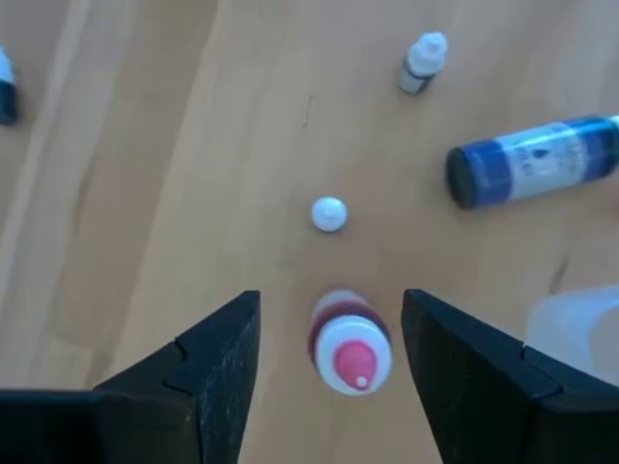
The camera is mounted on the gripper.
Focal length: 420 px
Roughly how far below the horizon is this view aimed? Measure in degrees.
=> 88
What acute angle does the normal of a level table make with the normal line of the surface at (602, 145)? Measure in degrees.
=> 9
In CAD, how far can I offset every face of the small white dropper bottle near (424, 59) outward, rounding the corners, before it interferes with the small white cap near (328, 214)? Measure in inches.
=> 3.0
